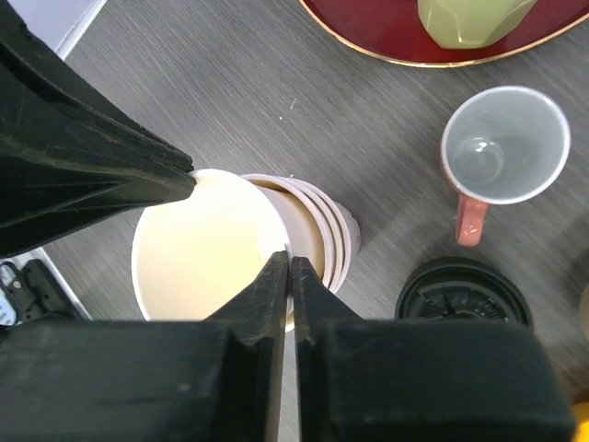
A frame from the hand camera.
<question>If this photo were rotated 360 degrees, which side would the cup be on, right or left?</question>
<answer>right</answer>
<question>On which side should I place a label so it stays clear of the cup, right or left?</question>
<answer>left</answer>
